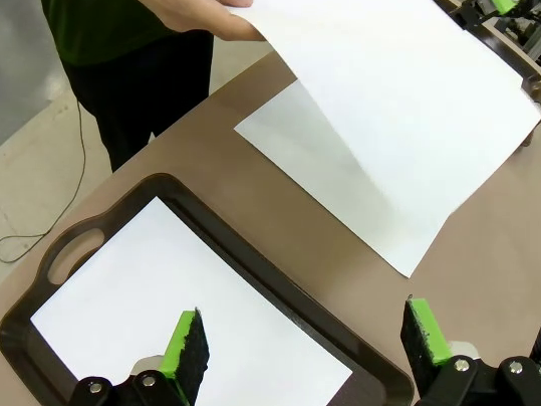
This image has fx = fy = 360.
Need the closer of the spot at column 350, row 332 and the spot at column 517, row 228 to the camera. Return JSON. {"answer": "spot at column 350, row 332"}
Which sits further from the lens, the spot at column 22, row 221 or the spot at column 51, row 330? Return JSON. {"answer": "spot at column 22, row 221"}
Guess how far the spot at column 197, row 305 is from the lens. Answer in centimetres. Return JSON. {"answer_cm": 37}
Report the depth value at the spot at column 123, row 29. Answer in centimetres. Return JSON. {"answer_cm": 49}
Is the spot at column 256, row 141 at less than 90 cm from the camera? Return JSON. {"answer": true}
Straight-line distance, the spot at column 22, row 221 to the spot at column 256, row 141? Answer in centimetres. Return JSON. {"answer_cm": 123}
